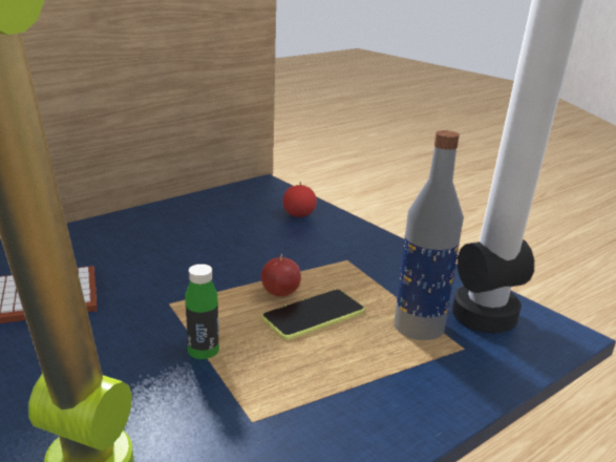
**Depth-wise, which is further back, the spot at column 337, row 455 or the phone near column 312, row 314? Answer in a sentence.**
Between the spot at column 337, row 455 and the phone near column 312, row 314, the greater distance from the camera belongs to the phone near column 312, row 314.

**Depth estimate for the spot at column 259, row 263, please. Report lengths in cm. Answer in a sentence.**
The range from the camera to the spot at column 259, row 263 is 112.9 centimeters.

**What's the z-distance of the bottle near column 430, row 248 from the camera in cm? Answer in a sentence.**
The range from the camera to the bottle near column 430, row 248 is 86.9 centimeters.

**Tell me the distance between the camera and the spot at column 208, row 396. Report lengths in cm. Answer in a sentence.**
Looking through the camera, the spot at column 208, row 396 is about 79.5 centimeters away.

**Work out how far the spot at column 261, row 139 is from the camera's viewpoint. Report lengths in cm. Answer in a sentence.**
The spot at column 261, row 139 appears at a camera distance of 149.7 centimeters.

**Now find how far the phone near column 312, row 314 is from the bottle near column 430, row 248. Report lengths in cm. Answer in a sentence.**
Between the bottle near column 430, row 248 and the phone near column 312, row 314, the distance is 21.5 centimeters.

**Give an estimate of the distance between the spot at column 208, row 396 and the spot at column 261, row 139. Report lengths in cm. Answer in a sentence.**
The direct distance between the spot at column 208, row 396 and the spot at column 261, row 139 works out to 82.3 centimeters.

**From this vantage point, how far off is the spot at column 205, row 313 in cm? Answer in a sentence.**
The spot at column 205, row 313 lies at roughly 83.3 centimeters from the camera.

